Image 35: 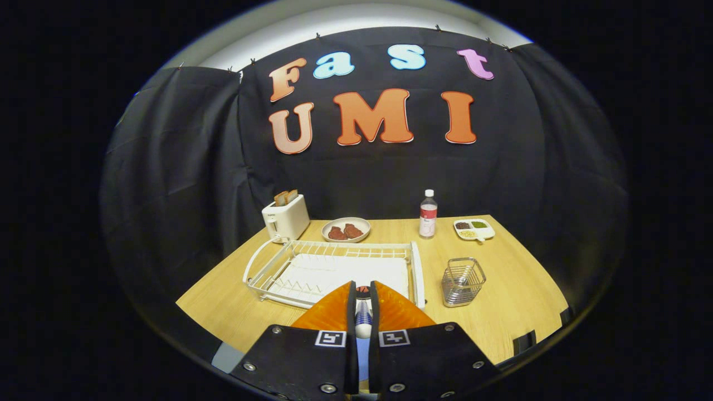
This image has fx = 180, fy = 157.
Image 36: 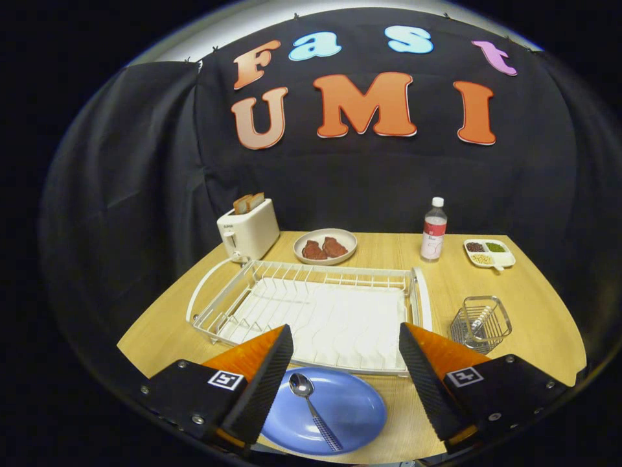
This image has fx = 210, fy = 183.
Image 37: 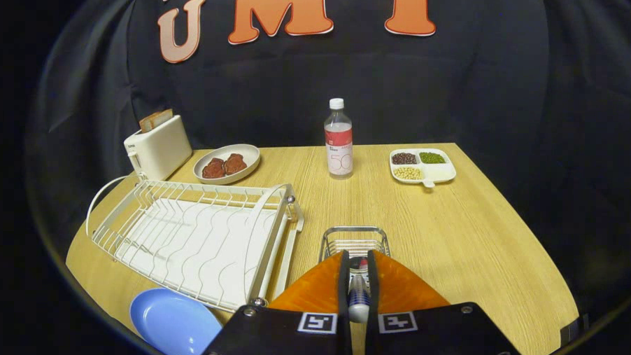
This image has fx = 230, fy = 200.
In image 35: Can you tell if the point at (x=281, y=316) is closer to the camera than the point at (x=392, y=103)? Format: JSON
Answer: {"result": true}
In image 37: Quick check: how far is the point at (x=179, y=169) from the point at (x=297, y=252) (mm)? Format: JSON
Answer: {"result_mm": 512}
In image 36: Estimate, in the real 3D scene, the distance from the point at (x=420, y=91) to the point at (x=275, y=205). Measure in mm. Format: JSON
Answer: {"result_mm": 761}
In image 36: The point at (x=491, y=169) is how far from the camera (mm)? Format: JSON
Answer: {"result_mm": 512}
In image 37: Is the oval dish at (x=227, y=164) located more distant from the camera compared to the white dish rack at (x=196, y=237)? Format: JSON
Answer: {"result": true}
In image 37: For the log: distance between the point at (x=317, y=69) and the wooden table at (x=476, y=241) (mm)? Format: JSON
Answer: {"result_mm": 634}
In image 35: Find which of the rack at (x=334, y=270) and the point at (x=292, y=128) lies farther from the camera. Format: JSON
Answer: {"result": "point at (x=292, y=128)"}
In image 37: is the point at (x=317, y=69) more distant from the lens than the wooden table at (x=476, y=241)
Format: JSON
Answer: {"result": true}
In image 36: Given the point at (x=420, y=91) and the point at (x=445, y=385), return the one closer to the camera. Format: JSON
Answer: {"result": "point at (x=445, y=385)"}
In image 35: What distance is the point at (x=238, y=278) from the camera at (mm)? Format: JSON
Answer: {"result_mm": 433}
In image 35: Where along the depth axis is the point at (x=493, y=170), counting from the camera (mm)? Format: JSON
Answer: {"result_mm": 695}
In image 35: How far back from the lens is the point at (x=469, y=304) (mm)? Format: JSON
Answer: {"result_mm": 292}
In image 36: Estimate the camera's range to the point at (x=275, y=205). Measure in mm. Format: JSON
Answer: {"result_mm": 886}
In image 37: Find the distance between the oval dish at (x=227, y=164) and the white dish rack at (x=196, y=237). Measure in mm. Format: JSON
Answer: {"result_mm": 276}
